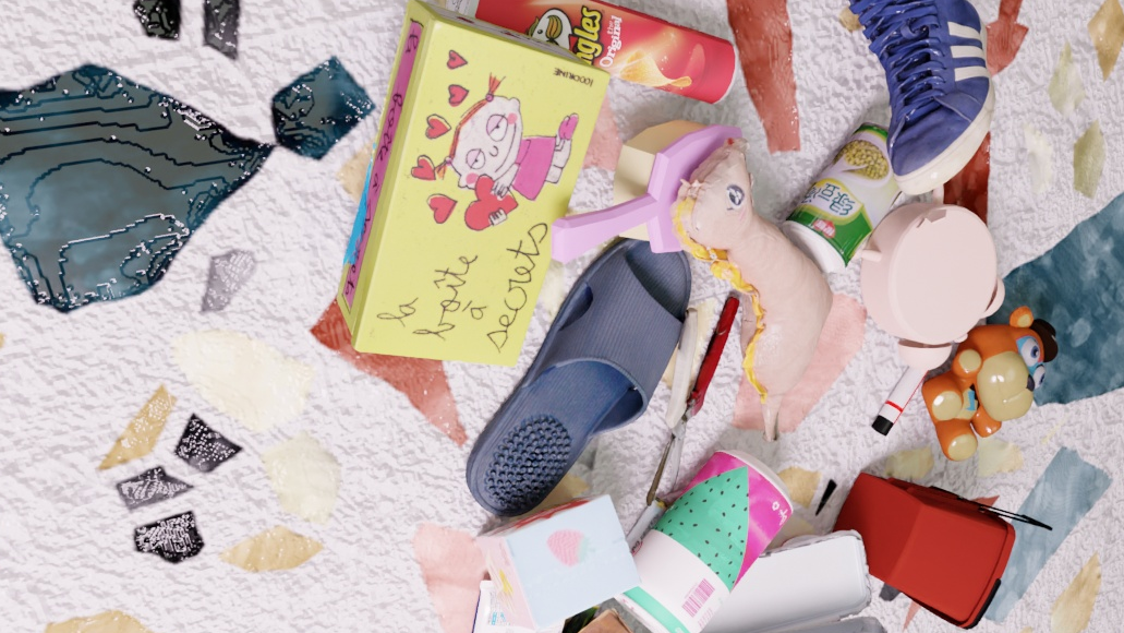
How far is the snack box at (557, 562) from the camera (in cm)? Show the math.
Edges: (493, 586), (625, 536)
Actual span parallel to the image plane ≈ 11.2 cm
Span in the image = √((625 − 493)² + (586 − 536)²) = 141 px
Focal length ≈ 1000 px
Depth = focal length × actual span / span in the image = 1000 × 11.2 / 141 = 79.4 cm
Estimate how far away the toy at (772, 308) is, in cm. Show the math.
Edges: (729, 140), (771, 440)
Actual span parallel to the image plane ≈ 24.6 cm
Span in the image = √((771 − 729)² + (440 − 140)²) = 303 px
Depth = focal length × actual span / span in the image = 1000 × 24.6 / 303 = 81.2 cm
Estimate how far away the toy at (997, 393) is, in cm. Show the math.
Edges: (1052, 325), (941, 450)
Actual span parallel to the image plane ≈ 17.1 cm
Span in the image = √((1052 − 941)² + (450 − 325)²) = 167 px
Depth = focal length × actual span / span in the image = 1000 × 17.1 / 167 = 102.4 cm
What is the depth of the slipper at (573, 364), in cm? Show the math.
Edges: (671, 252), (506, 517)
Actual span parallel to the image plane ≈ 24.7 cm
Span in the image = √((671 − 506)² + (517 − 252)²) = 312 px
Depth = focal length × actual span / span in the image = 1000 × 24.7 / 312 = 79.2 cm
